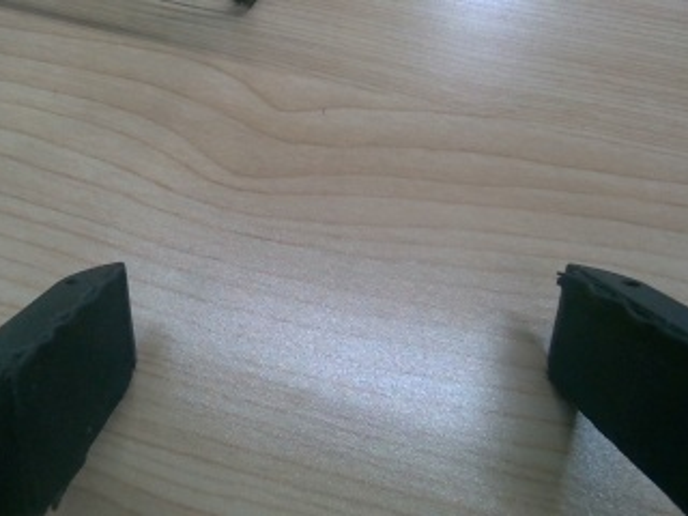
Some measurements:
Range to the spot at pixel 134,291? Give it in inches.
4.0

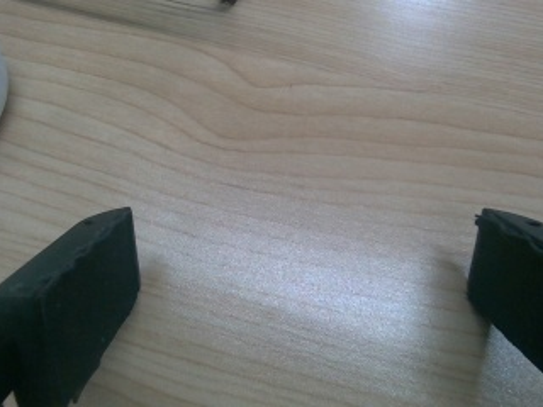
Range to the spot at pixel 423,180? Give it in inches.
4.5

